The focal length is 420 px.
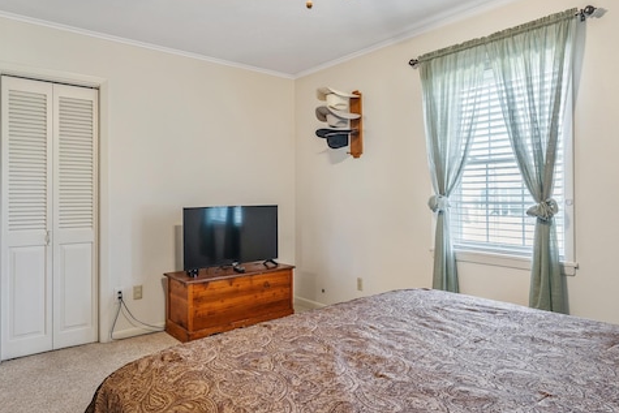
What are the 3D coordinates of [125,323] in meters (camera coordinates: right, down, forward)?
(-1.57, 1.01, 3.77)

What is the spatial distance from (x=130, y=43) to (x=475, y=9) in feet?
9.35

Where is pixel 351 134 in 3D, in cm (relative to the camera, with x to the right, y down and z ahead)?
(41, -69, 392)

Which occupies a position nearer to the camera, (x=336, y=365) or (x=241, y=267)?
(x=336, y=365)

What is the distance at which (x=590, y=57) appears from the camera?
2323mm

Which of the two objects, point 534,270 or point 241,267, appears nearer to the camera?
point 534,270

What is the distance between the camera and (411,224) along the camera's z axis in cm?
344

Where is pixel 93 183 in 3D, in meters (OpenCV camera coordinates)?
(-1.81, -0.20, 3.64)

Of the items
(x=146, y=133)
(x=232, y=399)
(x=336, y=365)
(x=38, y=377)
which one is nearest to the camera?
(x=232, y=399)

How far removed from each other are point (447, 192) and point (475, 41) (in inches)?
43.7

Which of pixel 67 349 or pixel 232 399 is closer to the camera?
pixel 232 399

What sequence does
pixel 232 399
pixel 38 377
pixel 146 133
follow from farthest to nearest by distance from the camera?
pixel 146 133 > pixel 38 377 > pixel 232 399

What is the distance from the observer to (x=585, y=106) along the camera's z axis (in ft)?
7.74

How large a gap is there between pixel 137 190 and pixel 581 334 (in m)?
3.43

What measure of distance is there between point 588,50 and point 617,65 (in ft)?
0.64

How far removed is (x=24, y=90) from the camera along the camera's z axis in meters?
3.34

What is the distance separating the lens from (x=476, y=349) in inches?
57.0

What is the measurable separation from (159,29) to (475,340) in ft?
10.6

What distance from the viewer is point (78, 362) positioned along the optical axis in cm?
324

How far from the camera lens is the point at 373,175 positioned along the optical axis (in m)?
3.79

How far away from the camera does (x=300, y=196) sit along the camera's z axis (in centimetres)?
471

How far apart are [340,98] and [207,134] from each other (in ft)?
4.47

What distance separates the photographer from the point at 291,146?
4.75 meters
